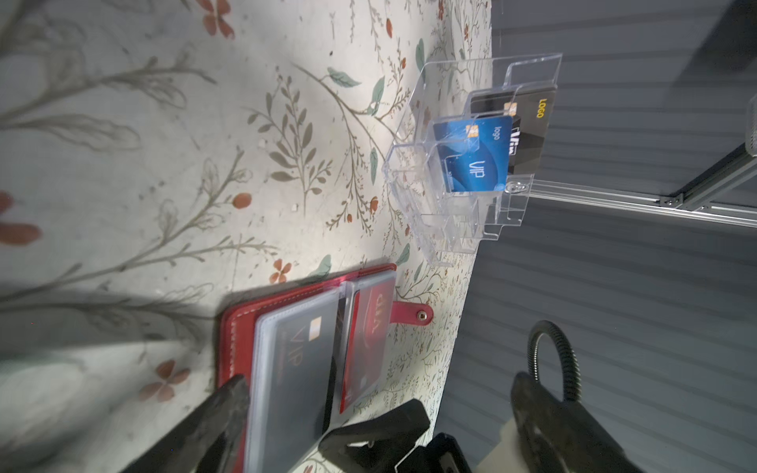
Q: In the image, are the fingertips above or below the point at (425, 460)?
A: The fingertips appear above the point at (425, 460) in the image.
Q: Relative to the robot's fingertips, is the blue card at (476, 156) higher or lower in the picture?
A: The blue card at (476, 156) is higher in the picture.
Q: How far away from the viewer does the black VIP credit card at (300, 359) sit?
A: It's about 5.3 inches away.
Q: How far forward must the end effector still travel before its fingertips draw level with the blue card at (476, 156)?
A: That'd be 6.2 inches.
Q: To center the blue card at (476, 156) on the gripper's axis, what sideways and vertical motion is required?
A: About 3.1 inches to the right and 1.8 inches up.
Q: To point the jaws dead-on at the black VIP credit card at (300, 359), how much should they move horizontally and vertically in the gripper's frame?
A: The alignment correction needed for the black VIP credit card at (300, 359) in the gripper's frame is 1.6 inches to the left and 1.0 inches down.
